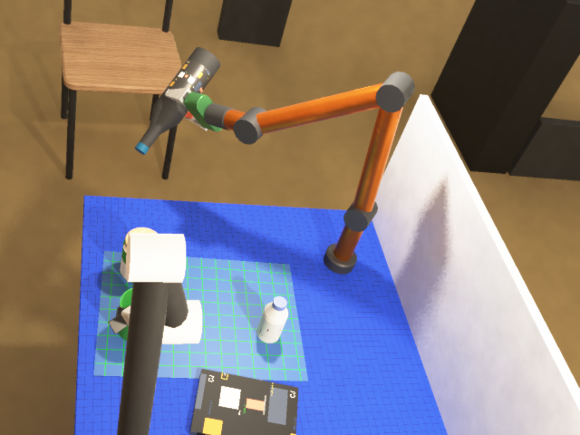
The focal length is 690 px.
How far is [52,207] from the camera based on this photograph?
2587mm

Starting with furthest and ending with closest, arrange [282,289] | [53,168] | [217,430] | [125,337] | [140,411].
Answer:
[53,168], [282,289], [125,337], [217,430], [140,411]

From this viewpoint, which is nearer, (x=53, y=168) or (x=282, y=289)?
(x=282, y=289)

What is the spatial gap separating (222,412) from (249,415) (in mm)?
55

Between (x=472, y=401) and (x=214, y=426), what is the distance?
52.0 cm

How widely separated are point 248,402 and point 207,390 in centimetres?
8.8

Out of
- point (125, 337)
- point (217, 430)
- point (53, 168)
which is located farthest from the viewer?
point (53, 168)

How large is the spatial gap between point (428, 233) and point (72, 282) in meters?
1.33

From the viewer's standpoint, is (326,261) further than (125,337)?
Yes

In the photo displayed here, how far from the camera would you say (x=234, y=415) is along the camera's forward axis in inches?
53.62

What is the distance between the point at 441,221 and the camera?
60.60 inches

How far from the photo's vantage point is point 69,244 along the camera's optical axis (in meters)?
2.48

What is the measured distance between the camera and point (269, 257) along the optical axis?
1.71m

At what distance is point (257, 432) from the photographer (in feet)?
4.42

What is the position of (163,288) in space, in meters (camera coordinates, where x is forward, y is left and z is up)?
(0.871, 0.160, -0.090)

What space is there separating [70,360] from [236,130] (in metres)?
1.07

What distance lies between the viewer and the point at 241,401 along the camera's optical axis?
4.551 ft

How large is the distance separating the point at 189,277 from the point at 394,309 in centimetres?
50.6

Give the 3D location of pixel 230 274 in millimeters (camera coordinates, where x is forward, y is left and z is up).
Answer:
(1634, 141, -135)

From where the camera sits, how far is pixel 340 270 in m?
1.71

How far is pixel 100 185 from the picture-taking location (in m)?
2.73

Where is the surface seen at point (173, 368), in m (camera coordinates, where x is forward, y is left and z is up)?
(1.416, 0.240, -0.311)
